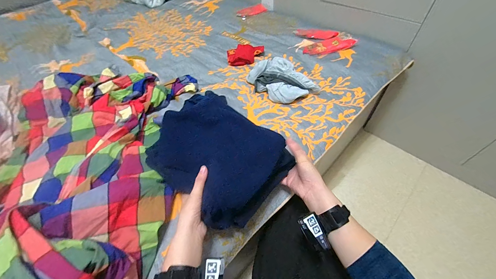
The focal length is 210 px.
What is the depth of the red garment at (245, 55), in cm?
88.1
